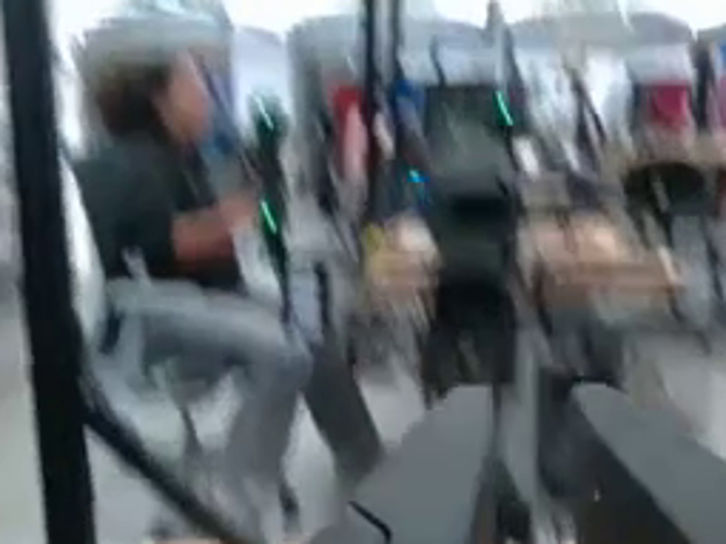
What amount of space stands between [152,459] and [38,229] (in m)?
0.21

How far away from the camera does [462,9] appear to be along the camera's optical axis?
3.69 metres

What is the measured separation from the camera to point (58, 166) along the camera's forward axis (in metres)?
0.78

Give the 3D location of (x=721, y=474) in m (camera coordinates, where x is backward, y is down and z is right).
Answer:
(-0.079, 0.018, 0.031)

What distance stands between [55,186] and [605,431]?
29.31 inches

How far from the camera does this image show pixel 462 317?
66.8 centimetres

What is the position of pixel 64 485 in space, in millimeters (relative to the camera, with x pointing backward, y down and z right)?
(-801, 179, -248)

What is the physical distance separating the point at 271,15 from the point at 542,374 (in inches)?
128.55

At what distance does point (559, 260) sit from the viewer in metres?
2.17

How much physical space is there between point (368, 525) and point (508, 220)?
2.043ft

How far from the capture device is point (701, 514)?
73 mm

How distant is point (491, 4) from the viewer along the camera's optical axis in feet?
12.14

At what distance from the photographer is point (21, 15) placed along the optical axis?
771 millimetres

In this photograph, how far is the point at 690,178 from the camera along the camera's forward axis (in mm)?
3732

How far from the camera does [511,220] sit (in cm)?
68.2

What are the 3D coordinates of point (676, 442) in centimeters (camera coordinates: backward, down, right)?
(-8.7, 1.6, 3.0)
